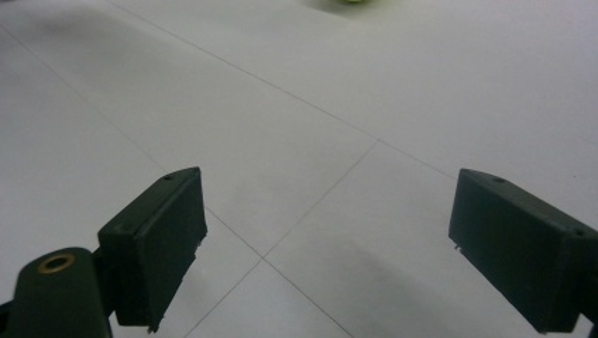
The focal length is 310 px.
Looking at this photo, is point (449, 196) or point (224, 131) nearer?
point (449, 196)

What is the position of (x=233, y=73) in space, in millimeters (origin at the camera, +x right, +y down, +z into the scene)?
(-48, -70, 227)

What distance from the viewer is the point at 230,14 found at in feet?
0.951

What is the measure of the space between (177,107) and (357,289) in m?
0.161

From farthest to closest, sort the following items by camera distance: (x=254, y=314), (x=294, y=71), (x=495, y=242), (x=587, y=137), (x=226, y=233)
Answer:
1. (x=294, y=71)
2. (x=587, y=137)
3. (x=226, y=233)
4. (x=254, y=314)
5. (x=495, y=242)

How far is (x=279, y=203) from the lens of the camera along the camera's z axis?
15.3cm

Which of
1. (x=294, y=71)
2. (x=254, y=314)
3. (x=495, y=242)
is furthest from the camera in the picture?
(x=294, y=71)

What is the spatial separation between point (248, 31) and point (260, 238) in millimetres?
199

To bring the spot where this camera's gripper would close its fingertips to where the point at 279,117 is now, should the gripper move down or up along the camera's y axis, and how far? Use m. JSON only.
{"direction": "up", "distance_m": 0.039}

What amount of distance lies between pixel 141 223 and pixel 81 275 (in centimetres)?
1.4

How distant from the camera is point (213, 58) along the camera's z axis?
0.793 ft

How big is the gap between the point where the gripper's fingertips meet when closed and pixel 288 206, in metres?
0.044

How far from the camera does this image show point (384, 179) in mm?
159

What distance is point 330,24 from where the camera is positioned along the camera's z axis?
0.878ft

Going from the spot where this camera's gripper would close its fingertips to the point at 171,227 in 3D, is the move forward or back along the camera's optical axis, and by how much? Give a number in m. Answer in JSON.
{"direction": "back", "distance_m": 0.034}

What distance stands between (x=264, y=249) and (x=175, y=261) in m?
0.061

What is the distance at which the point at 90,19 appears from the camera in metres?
0.294

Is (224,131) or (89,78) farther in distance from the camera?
(89,78)

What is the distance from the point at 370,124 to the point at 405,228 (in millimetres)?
71

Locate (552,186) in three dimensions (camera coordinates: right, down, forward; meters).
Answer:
(0.126, 0.009, 0.151)

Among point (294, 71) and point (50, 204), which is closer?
point (50, 204)

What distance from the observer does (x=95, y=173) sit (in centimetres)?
17.1

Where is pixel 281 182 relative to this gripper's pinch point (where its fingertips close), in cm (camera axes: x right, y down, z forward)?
(-1.8, 0.1, 4.9)

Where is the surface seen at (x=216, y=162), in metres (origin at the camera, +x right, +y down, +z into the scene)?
(-0.046, -0.003, 0.172)

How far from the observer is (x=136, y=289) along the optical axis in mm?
67

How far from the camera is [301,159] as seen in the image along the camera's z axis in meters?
0.171

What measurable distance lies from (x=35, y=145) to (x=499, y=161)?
0.887ft
